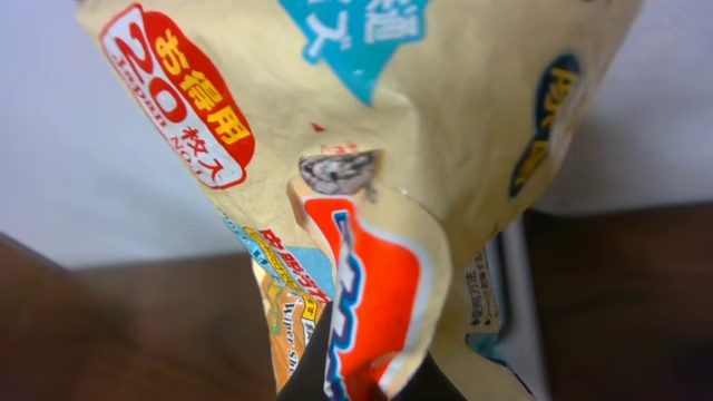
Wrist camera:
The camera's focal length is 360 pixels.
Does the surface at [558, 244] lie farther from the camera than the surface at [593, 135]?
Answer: yes
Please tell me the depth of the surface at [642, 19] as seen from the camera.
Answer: 16.7 centimeters
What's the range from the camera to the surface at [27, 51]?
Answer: 28.2 centimeters
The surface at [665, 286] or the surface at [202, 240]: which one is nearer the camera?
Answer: the surface at [665, 286]
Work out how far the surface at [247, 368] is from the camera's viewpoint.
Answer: 32.6 centimeters
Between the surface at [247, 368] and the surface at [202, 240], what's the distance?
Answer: 18.9 centimeters
